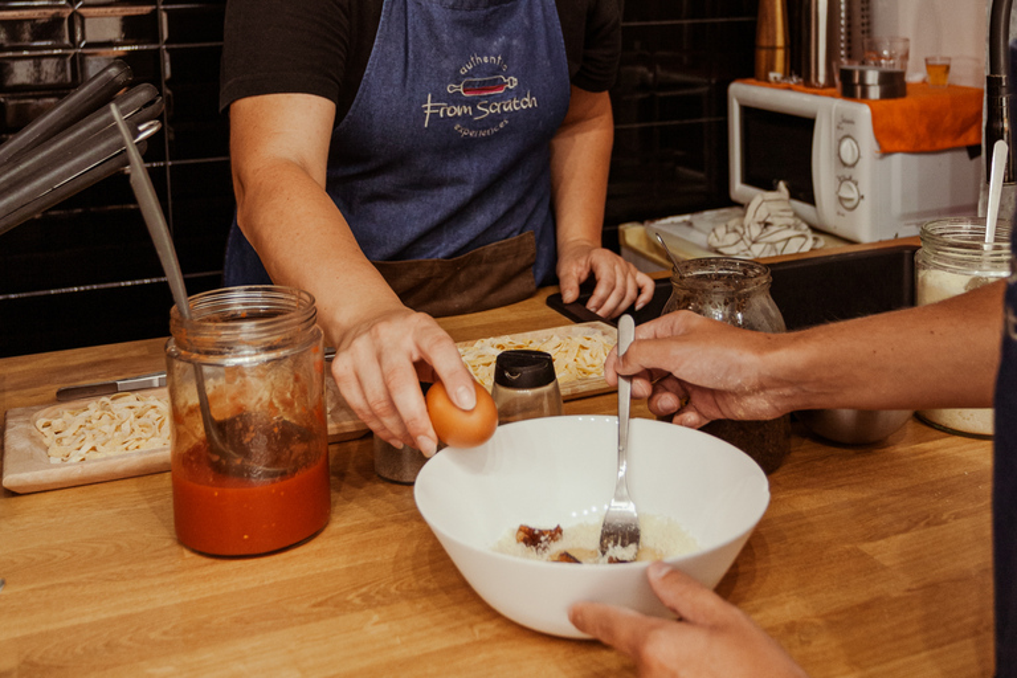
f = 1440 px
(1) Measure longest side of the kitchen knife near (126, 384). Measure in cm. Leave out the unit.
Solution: 24.5
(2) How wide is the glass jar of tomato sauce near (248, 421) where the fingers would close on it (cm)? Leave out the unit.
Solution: 10.6
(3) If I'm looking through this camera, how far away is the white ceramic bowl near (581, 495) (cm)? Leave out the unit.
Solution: 107.2
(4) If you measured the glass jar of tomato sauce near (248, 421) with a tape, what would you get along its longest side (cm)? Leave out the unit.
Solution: 18.9
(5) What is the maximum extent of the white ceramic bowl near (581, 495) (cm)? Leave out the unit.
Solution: 24.4
